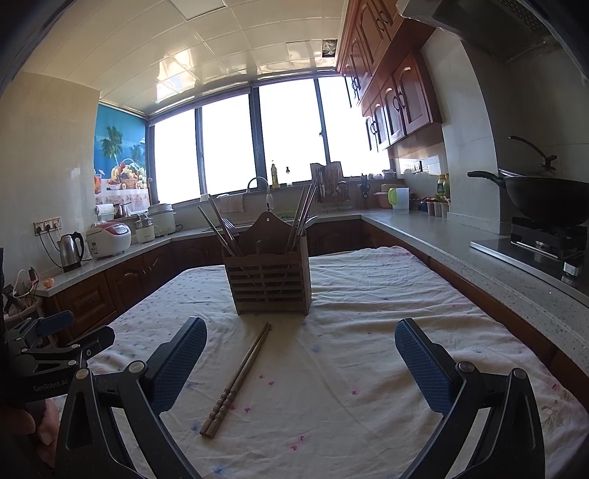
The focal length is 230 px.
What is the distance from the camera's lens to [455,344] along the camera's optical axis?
23.8cm

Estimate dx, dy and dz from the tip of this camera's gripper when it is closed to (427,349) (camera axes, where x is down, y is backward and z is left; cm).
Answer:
(0.3, 5.4, -5.1)

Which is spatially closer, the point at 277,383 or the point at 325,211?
the point at 277,383

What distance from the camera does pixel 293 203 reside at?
1.982 meters

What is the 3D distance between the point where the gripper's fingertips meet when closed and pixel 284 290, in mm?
270

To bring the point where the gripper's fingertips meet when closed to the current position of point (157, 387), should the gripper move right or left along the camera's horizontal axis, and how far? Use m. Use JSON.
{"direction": "left", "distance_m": 0.051}

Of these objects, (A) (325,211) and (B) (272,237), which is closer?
(B) (272,237)

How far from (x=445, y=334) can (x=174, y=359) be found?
1.095ft

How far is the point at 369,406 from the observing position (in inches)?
7.23

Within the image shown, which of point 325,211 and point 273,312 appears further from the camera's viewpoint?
point 325,211

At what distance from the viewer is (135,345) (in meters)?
0.309

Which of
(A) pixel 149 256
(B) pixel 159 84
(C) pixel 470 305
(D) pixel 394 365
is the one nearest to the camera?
(D) pixel 394 365

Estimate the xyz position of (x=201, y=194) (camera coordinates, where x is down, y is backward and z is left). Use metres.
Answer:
(-0.620, -2.201, 1.044)

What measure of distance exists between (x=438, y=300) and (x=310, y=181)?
73.66 inches

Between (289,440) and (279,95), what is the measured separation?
2.548m

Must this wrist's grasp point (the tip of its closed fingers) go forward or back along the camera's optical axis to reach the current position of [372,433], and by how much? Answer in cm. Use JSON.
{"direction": "forward", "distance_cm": 2.1}

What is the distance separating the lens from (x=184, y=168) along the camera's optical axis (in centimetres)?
216.2

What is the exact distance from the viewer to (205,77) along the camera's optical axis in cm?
163.3

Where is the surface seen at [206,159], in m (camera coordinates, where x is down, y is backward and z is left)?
(-1.002, -2.149, 1.000)

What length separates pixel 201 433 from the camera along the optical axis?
15.7 cm

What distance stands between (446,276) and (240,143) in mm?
2234

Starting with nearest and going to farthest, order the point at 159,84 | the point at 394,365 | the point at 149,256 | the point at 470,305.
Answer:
1. the point at 394,365
2. the point at 470,305
3. the point at 149,256
4. the point at 159,84

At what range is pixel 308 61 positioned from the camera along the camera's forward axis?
63.70 inches

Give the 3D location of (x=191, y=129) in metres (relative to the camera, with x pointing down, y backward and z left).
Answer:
(-1.372, -2.051, 1.205)

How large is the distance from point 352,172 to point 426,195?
823 mm

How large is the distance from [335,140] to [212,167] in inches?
51.24

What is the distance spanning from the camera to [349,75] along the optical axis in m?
1.512
